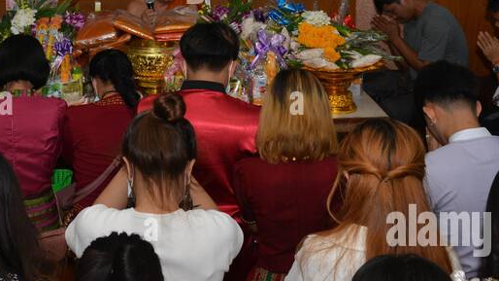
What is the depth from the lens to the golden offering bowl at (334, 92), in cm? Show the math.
Opposite edges: (310, 71), (362, 71)
Real span across the view: about 25.1 cm
Span in the image = 362 - 310 = 52 px
Focal length: about 1010 px
Distance = focal length * real span / span in the image = 1010 * 25.1 / 52 = 487.5 cm
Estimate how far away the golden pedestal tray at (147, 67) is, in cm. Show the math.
Opposite edges: (146, 39), (146, 96)
Real span across the view: about 28.6 cm
Span in the image = 96 - 39 = 57 px
Distance = focal length * real span / span in the image = 1010 * 28.6 / 57 = 506.8 cm
